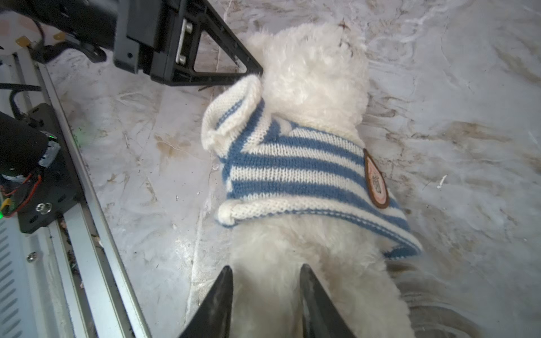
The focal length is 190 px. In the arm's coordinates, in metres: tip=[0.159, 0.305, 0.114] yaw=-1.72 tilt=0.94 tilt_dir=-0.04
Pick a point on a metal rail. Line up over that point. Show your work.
Metal rail: pixel (87, 190)
Where the gripper would land: (264, 275)
Error right in the image ≈ -0.242 m
Error up in the image ≈ 0.088 m
Image right, in the arm's axes = (cos(yaw), sin(yaw)) = (cos(-1.72), sin(-1.72)) = (-0.149, -0.989)
Image up, in the arm's axes = (-sin(yaw), cos(yaw)) = (0.989, -0.149)
Move = error right × image right + error up × image up = -0.242 × (-0.149, -0.989) + 0.088 × (0.989, -0.149) = (0.123, 0.226) m
Target = tip + move = (0.159, 0.305) + (0.123, 0.226) = (0.282, 0.531) m
Distance to move = √(0.123² + 0.226²) = 0.257 m
Lined up already (within 0.02 m)? 0.257 ≥ 0.02, so no
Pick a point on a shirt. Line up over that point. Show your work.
Shirt: pixel (286, 163)
Where the gripper would land: (264, 275)
Error right in the image ≈ 0.014 m
Error up in the image ≈ 0.055 m
Image right, in the arm's axes = (cos(yaw), sin(yaw)) = (cos(-1.72), sin(-1.72)) = (-0.149, -0.989)
Image up, in the arm's axes = (-sin(yaw), cos(yaw)) = (0.989, -0.149)
Move = error right × image right + error up × image up = 0.014 × (-0.149, -0.989) + 0.055 × (0.989, -0.149) = (0.052, -0.022) m
Target = tip + move = (0.159, 0.305) + (0.052, -0.022) = (0.211, 0.283) m
Distance to move = √(0.052² + (-0.022)²) = 0.056 m
Lined up already (within 0.02 m)? 0.056 ≥ 0.02, so no
